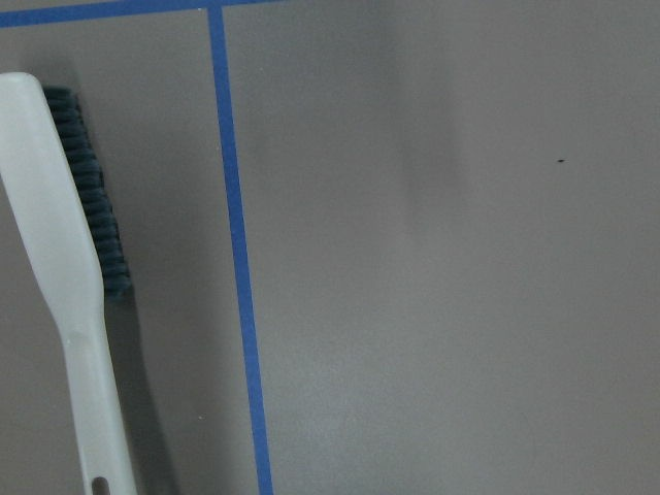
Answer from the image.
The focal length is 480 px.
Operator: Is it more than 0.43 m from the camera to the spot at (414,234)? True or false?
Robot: False.
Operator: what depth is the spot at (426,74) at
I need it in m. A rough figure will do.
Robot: 0.33 m.
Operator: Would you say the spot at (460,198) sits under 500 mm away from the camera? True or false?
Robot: True.
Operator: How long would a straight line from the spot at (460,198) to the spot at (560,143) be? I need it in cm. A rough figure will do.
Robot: 8 cm.
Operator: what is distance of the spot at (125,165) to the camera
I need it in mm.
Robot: 330 mm.
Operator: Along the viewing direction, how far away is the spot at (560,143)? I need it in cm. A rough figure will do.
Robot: 34 cm.
